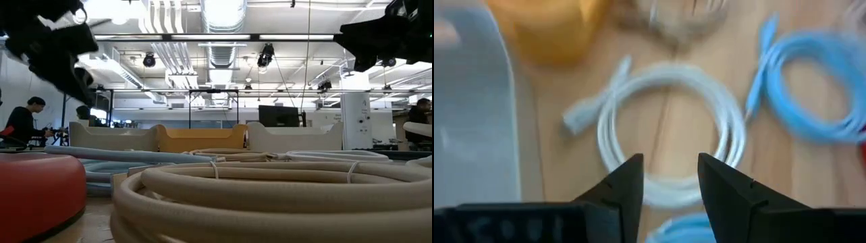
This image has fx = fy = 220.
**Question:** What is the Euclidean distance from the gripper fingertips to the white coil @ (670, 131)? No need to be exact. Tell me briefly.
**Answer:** roughly 111 mm

